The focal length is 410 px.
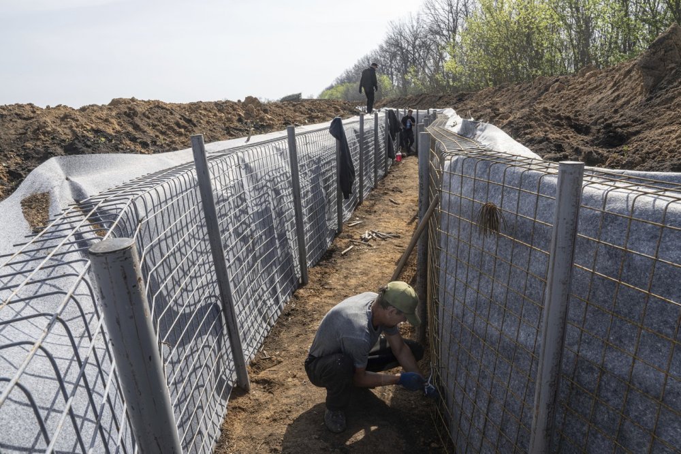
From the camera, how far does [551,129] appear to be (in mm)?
6234

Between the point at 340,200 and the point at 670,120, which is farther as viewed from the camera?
the point at 340,200

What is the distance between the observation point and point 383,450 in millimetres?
2959

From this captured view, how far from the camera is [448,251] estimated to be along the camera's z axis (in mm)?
2859

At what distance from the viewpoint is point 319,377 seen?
3201mm

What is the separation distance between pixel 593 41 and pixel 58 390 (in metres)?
18.1

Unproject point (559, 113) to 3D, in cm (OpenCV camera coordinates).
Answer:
(359, -186, 677)

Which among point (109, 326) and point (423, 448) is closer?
point (109, 326)

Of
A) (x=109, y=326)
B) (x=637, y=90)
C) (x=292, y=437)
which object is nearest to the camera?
(x=109, y=326)

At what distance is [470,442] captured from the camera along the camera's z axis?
2424mm

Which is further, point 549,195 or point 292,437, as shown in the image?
point 292,437

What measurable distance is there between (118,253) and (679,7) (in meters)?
12.4

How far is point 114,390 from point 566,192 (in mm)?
2004

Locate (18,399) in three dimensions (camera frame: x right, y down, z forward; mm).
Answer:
(-1106, 591, 1421)

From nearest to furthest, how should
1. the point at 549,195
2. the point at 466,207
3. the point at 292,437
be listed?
the point at 549,195, the point at 466,207, the point at 292,437

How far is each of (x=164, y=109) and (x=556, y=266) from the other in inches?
447

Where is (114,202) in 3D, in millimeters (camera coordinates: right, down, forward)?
(-1203, -129, 2203)

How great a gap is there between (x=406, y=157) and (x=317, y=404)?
13644 millimetres

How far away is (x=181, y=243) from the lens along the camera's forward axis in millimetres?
2717

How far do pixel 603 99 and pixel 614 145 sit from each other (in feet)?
9.16

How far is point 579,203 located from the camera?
1.48 metres

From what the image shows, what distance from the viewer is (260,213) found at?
4.28 m

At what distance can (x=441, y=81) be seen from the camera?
29.8m
